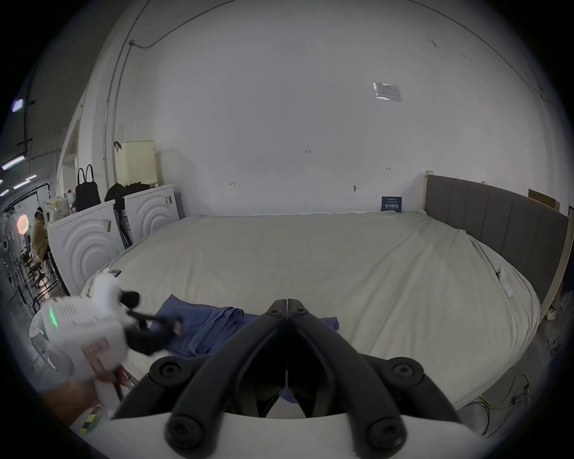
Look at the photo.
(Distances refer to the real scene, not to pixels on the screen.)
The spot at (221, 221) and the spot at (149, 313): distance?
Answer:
Around 86.2cm
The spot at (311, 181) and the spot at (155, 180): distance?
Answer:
Around 150.2cm
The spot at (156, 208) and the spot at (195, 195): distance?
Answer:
Around 40.6cm
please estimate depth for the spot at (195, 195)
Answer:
Around 145.4cm
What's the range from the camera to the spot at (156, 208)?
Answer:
Around 114.0cm
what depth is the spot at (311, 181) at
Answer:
Around 122.5cm
